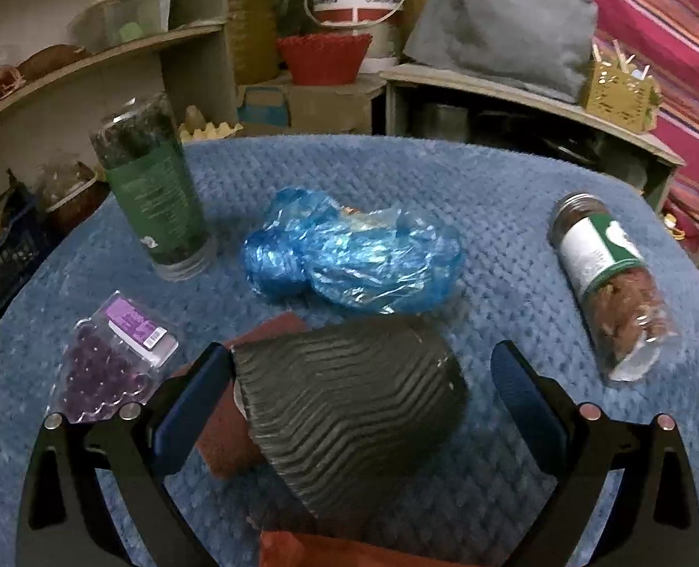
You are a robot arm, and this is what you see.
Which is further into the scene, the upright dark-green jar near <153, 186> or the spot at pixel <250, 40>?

The spot at pixel <250, 40>

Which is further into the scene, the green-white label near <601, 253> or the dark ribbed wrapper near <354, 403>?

The green-white label

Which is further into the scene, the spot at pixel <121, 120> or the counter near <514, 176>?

The counter near <514, 176>

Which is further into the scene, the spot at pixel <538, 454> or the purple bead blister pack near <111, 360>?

The purple bead blister pack near <111, 360>

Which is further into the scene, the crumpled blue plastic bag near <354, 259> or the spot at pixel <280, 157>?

The spot at pixel <280, 157>

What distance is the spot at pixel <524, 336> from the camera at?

About 6.8 in

